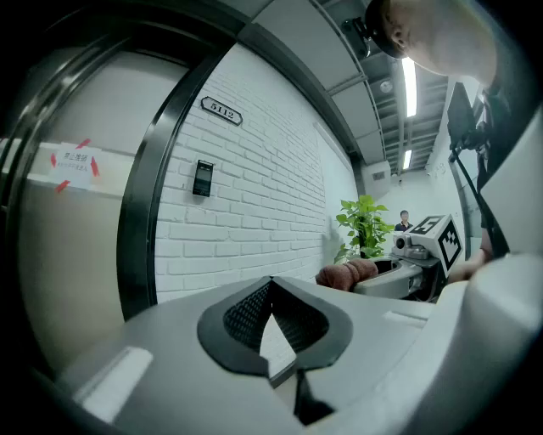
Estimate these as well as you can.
1. distance from pixel (x=305, y=199) to the number plate near (x=221, y=111)?
Options: 45.3 centimeters | 314.8 centimeters | 86.4 centimeters | 164.9 centimeters
86.4 centimeters
2. distance from pixel (x=176, y=216) to pixel (x=366, y=240)?
Options: 36.8 centimeters | 312.5 centimeters | 75.1 centimeters | 153.2 centimeters
153.2 centimeters
3. distance from pixel (x=274, y=98) to pixel (x=386, y=248)?
Options: 384.6 centimeters | 811.2 centimeters
384.6 centimeters
4. distance from pixel (x=226, y=187) to pixel (x=183, y=281)?
Options: 26.9 centimeters | 44.1 centimeters | 72.5 centimeters | 119.0 centimeters
44.1 centimeters
